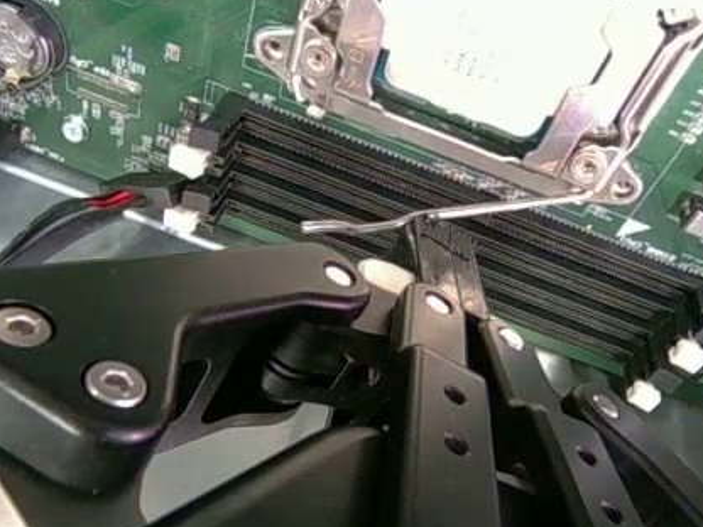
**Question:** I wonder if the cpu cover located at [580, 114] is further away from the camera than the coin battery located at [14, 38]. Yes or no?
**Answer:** No

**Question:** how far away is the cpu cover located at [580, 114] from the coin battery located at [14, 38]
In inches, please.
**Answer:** 6 inches

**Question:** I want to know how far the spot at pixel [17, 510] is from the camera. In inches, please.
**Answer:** 3 inches

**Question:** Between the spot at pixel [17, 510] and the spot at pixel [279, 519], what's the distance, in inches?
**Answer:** 1 inch

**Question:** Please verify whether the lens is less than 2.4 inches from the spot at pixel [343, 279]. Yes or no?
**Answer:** No

